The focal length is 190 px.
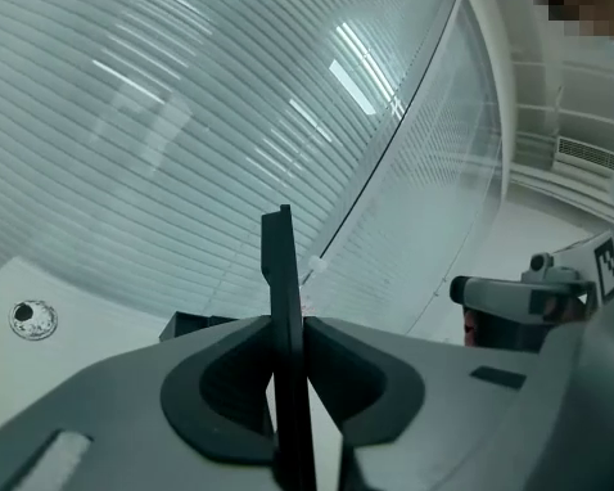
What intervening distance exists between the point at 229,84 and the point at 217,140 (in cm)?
8.8

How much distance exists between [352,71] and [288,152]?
225mm

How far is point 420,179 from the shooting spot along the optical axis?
56.0 centimetres

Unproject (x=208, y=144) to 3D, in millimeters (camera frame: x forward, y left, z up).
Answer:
(239, 143, 148)

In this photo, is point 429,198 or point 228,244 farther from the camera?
point 429,198

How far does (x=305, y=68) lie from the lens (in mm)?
255

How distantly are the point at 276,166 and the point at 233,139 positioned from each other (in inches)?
3.48

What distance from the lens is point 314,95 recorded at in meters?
0.287

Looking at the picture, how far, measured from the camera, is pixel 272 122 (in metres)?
0.275

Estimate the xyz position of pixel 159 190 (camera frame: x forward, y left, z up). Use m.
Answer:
(0.230, 0.216, 0.078)

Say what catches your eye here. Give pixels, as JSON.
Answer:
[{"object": "handset", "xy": [279, 269]}]

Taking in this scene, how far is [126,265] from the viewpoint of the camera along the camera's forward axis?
244 millimetres

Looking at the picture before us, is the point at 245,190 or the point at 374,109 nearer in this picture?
the point at 245,190

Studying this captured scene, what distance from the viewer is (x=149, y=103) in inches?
6.57

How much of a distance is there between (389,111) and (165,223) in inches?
21.01

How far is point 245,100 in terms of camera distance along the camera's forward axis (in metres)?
0.236

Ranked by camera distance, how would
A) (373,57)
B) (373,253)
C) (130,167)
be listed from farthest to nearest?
1. (373,253)
2. (373,57)
3. (130,167)

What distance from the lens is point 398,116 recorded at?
413 millimetres
